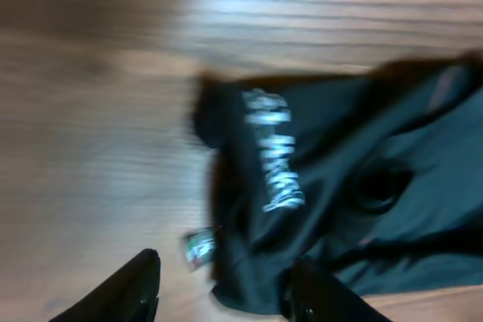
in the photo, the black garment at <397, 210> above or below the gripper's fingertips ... above
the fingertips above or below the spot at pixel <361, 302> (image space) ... above
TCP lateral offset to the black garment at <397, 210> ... right by 3in
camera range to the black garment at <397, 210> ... 6in
